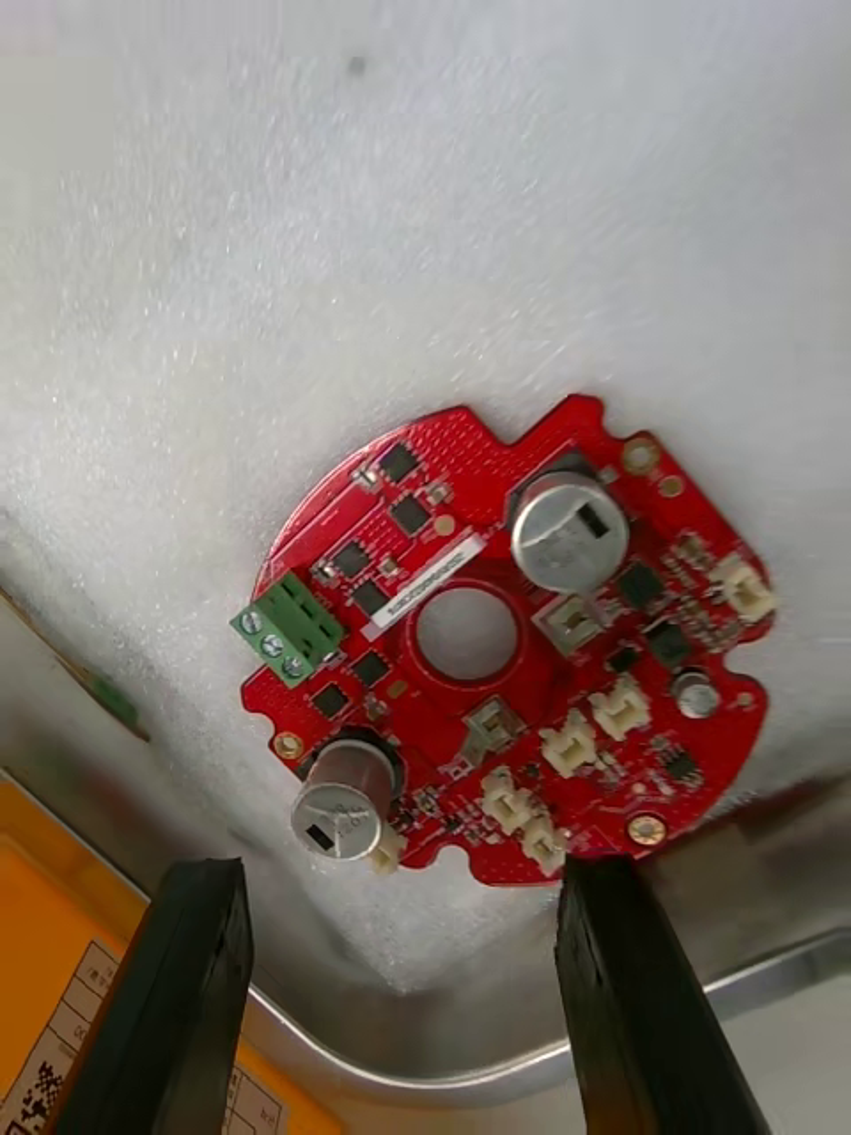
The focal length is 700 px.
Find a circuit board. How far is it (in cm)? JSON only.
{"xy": [630, 712], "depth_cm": 12.1}
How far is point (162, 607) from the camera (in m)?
0.13
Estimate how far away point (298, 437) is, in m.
0.12
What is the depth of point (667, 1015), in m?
0.07
